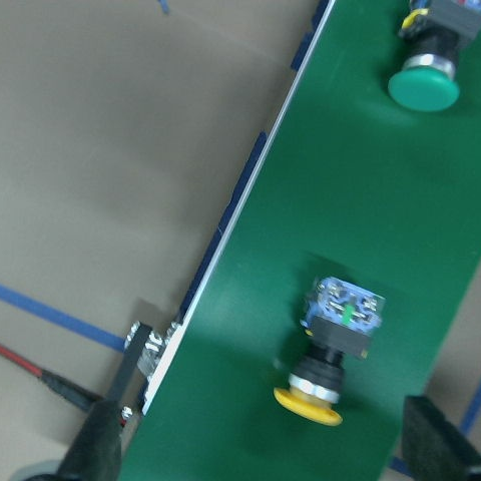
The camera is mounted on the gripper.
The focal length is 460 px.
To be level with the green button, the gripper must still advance one hundred thirty millimetres.
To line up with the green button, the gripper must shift right.
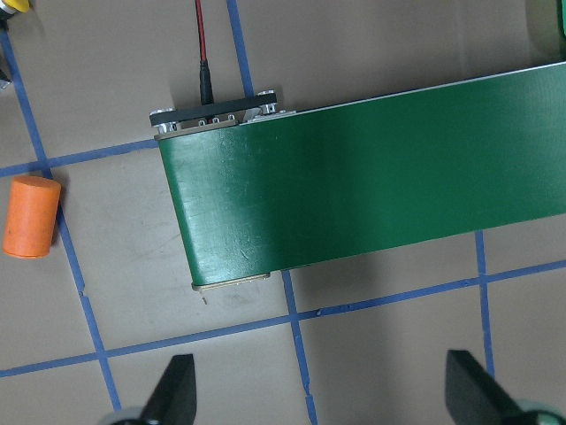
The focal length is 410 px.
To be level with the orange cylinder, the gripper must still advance two hundred sixty-three millimetres.
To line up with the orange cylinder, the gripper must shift left.
